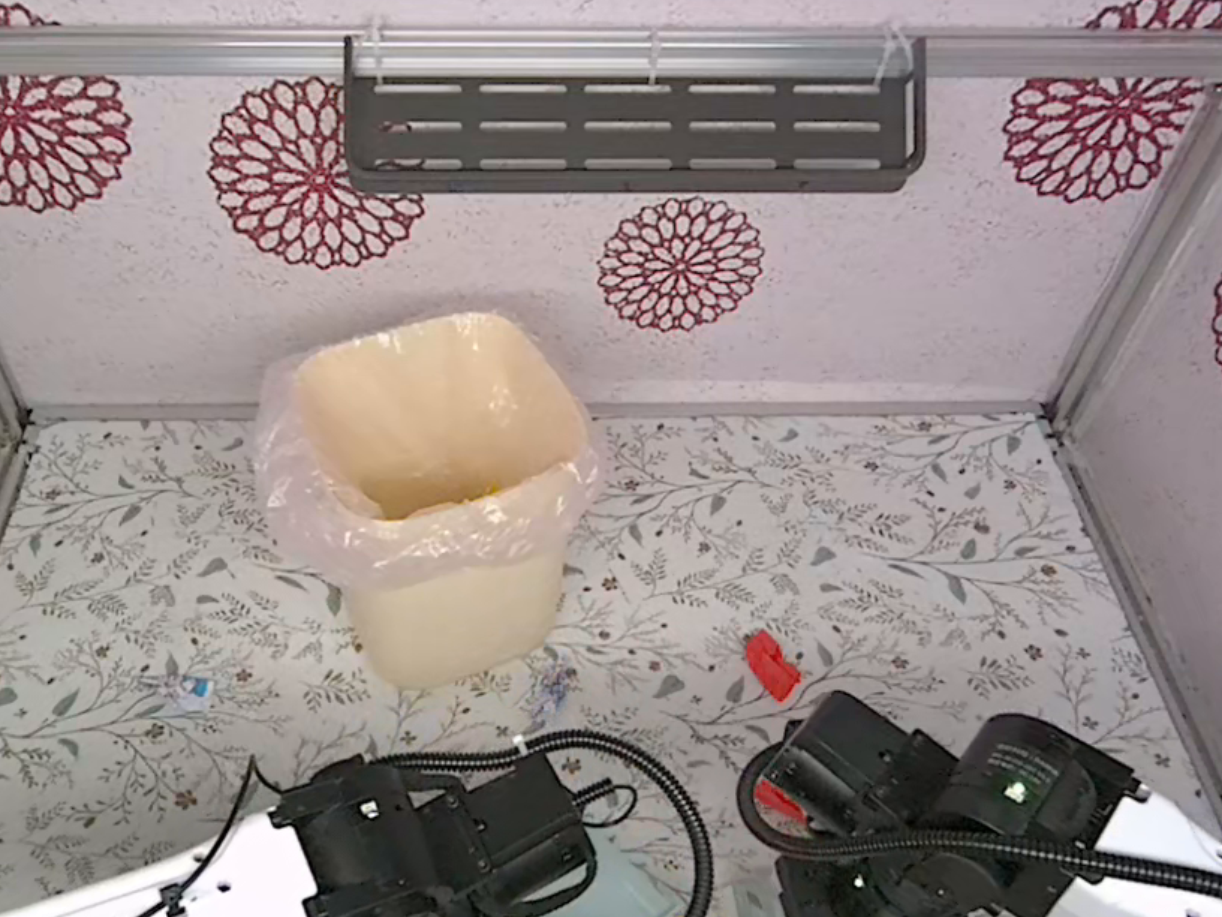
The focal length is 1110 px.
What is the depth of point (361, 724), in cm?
99.9
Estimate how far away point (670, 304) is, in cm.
119.0
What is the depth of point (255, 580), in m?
1.097
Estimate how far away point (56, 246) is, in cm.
110.3
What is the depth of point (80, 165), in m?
1.036
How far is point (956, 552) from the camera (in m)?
1.126
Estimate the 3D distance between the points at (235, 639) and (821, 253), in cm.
70.0
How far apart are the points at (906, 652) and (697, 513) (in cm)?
24.5
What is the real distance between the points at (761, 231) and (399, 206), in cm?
36.3
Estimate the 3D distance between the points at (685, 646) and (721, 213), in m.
0.428
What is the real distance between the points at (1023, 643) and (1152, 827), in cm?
60.8
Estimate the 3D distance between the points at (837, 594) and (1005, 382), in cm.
37.5
